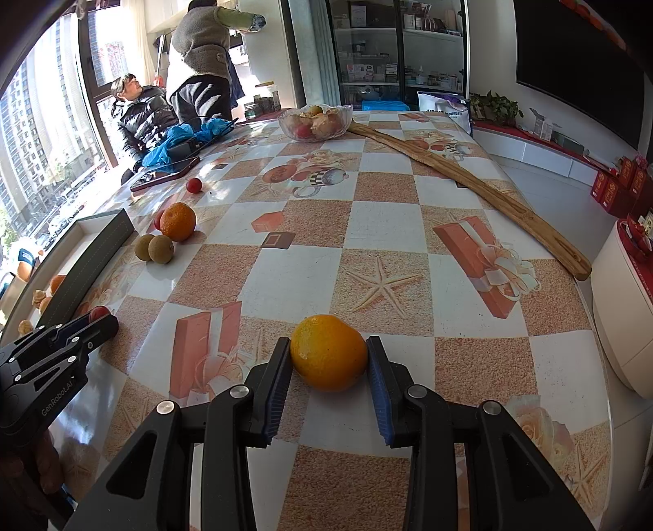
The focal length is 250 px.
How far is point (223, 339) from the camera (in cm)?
14.0
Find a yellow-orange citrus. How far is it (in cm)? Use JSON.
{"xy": [329, 352], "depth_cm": 10.0}
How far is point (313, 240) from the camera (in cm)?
18.9
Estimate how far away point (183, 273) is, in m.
0.18
